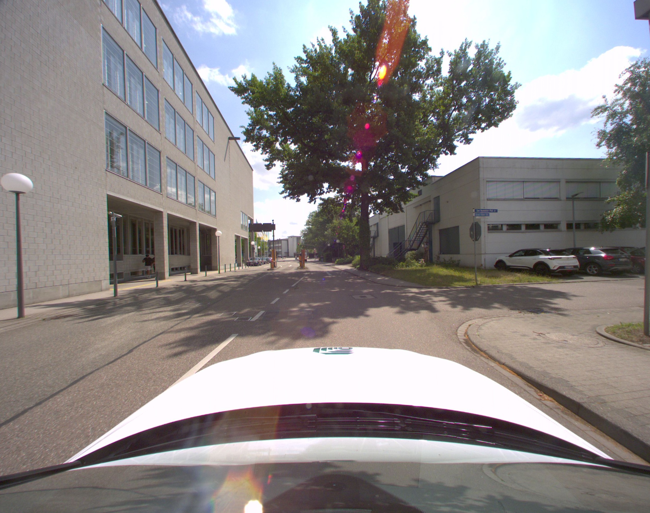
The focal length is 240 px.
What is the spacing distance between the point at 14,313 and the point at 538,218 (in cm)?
2680

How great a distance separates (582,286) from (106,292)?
1995 centimetres

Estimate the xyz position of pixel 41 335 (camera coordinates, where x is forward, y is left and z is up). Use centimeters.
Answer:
(519, 615, -170)

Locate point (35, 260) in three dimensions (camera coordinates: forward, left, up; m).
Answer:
(8.75, 10.59, -0.21)

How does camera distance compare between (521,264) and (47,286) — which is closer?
(47,286)

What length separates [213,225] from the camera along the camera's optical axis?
2676 centimetres

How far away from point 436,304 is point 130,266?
20086 millimetres

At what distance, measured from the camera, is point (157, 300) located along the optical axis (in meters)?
9.01

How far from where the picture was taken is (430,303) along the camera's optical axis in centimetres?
713

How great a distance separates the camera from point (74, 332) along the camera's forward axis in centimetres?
529

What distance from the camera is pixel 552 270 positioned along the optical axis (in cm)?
1256

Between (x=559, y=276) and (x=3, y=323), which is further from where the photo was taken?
(x=559, y=276)

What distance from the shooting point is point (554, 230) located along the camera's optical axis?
17.5 metres

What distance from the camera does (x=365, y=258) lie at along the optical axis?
20.8 meters

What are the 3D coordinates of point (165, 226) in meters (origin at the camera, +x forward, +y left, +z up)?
(17.32, 11.65, 2.02)

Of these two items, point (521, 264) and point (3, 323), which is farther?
point (521, 264)

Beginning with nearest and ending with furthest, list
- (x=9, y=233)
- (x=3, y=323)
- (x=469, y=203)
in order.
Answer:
(x=3, y=323), (x=9, y=233), (x=469, y=203)

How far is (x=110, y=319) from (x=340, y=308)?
6.00 m

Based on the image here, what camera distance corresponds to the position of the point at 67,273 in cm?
995

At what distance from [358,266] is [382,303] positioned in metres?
16.5

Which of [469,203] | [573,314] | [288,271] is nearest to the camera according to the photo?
[573,314]

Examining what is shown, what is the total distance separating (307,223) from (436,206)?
53.7 m

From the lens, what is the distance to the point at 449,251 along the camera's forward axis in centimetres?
2115
